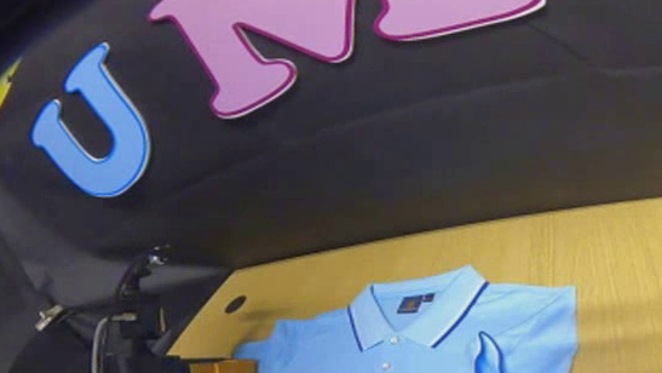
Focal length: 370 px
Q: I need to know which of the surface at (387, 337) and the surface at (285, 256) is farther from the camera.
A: The surface at (285, 256)
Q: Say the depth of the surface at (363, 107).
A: 15.7 inches
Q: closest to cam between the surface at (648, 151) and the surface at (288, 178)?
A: The surface at (648, 151)
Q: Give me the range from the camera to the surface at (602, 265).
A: 11.9 inches
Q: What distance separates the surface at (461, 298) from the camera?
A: 14.2 inches
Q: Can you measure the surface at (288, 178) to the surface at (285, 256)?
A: 9.8 inches
